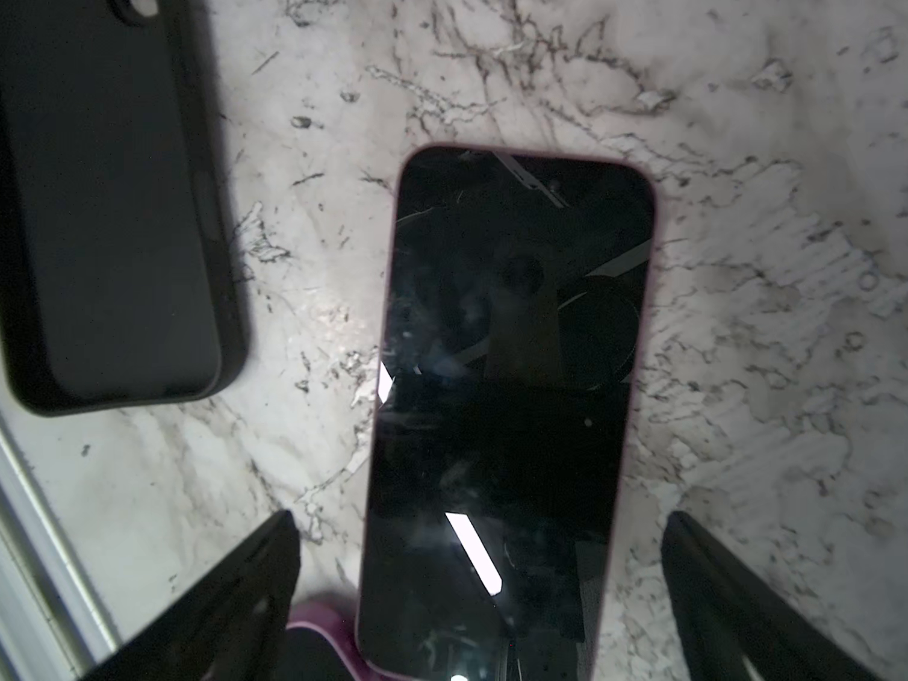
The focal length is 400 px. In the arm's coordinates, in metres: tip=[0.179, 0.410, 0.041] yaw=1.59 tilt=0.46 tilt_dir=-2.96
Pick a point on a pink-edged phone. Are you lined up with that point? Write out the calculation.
Pink-edged phone: pixel (509, 397)
Spot straight below the gripper: (485, 484)
Offset right in the image ≈ 0.006 m
Offset up in the image ≈ 0.025 m
Image right, in the arm's axes = (cos(yaw), sin(yaw)) = (cos(1.59), sin(1.59)) = (-0.019, 1.000)
Image up, in the arm's axes = (-sin(yaw), cos(yaw)) = (-1.000, -0.019)
Move = offset right × image right + offset up × image up = 0.006 × (-0.019, 1.000) + 0.025 × (-1.000, -0.019) = (-0.025, 0.006) m
Target = tip + move = (0.179, 0.410) + (-0.025, 0.006) = (0.154, 0.416) m
Distance to move = √((-0.025)² + 0.006²) = 0.026 m
Lined up (within 0.02 m)? 0.026 ≥ 0.02, so no
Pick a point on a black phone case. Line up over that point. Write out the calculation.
Black phone case: pixel (90, 177)
Spot straight below the gripper: (485, 484)
Offset right in the image ≈ -0.119 m
Offset up in the image ≈ 0.087 m
Image right, in the arm's axes = (cos(yaw), sin(yaw)) = (cos(1.59), sin(1.59)) = (-0.019, 1.000)
Image up, in the arm's axes = (-sin(yaw), cos(yaw)) = (-1.000, -0.019)
Move = offset right × image right + offset up × image up = -0.119 × (-0.019, 1.000) + 0.087 × (-1.000, -0.019) = (-0.085, -0.121) m
Target = tip + move = (0.179, 0.410) + (-0.085, -0.121) = (0.094, 0.289) m
Distance to move = √((-0.085)² + (-0.121)²) = 0.148 m
Already lined up (within 0.02 m)? 0.148 ≥ 0.02, so no
